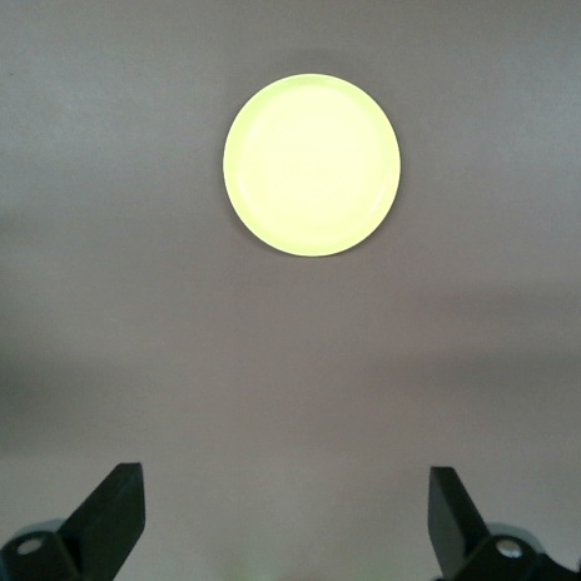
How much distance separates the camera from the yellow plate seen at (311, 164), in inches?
It's 20.2 inches away.
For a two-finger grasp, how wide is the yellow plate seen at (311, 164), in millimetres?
Something like 184 millimetres.
